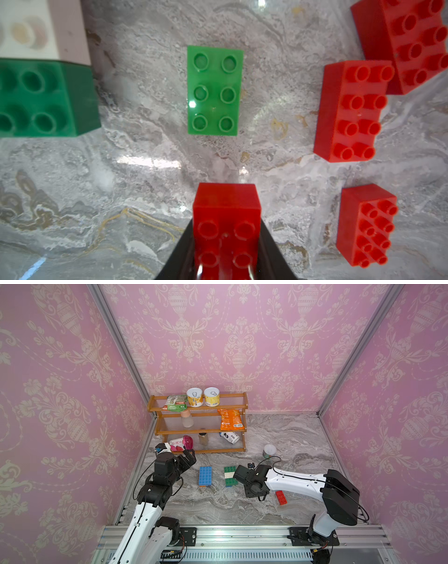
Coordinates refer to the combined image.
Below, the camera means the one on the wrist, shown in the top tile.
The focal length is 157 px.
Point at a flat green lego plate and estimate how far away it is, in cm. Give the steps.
Location: (214, 89)
Opposite edges: (187, 90), (240, 92)
Apparent span = sqrt((240 - 187)**2 + (92 - 90)**2) = 53 px
Physical span ~ 3.1 cm
Distance from the camera = focal length * physical span / apparent span = 157 * 3.1 / 53 = 9.2 cm
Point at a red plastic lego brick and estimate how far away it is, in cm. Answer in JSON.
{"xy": [226, 203], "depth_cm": 7.3}
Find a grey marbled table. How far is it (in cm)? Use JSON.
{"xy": [145, 170], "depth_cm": 12.3}
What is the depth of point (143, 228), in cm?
13.6
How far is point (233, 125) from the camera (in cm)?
9.6
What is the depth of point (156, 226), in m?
0.14
